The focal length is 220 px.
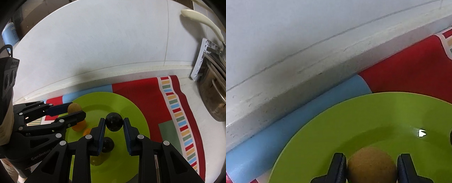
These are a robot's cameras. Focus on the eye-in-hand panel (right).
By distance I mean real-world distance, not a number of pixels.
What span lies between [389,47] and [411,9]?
0.191 ft

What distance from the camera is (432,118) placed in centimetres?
18.4

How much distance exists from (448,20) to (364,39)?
14.4 cm

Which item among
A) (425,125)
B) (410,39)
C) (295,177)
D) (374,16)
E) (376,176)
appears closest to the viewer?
(376,176)

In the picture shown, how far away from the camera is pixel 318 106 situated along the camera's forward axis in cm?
19.5

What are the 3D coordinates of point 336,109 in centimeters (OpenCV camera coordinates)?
(-0.3, 1.6, 18.9)

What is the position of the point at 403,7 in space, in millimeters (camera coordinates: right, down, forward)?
(68, -94, 219)

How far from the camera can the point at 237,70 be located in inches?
6.00

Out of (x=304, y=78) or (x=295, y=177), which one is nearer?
(x=295, y=177)

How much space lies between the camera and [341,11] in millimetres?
176

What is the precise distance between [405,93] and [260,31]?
0.455 feet

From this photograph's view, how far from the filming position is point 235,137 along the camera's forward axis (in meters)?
0.167

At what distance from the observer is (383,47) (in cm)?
21.9

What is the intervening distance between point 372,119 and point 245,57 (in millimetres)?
118

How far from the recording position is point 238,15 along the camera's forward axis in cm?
12.6

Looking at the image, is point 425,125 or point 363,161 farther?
point 425,125

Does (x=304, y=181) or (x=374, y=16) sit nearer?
(x=304, y=181)

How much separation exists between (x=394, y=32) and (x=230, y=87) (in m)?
0.169

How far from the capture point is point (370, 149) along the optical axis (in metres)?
0.107

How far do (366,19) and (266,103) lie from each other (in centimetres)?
12.1

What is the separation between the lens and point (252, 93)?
169mm

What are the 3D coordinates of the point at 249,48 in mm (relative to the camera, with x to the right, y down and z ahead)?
(-66, -32, 148)

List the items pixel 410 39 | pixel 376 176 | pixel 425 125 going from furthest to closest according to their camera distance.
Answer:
pixel 410 39
pixel 425 125
pixel 376 176
